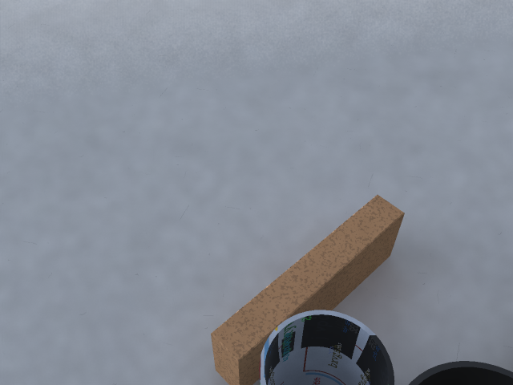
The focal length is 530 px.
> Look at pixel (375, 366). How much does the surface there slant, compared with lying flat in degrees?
approx. 88 deg
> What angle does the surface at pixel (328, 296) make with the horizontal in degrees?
approx. 90 deg
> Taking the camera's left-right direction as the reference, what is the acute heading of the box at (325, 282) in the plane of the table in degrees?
approx. 44 deg
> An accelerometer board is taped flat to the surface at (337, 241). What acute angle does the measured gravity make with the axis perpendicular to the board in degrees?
approx. 0 deg
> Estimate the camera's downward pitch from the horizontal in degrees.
approx. 49 deg
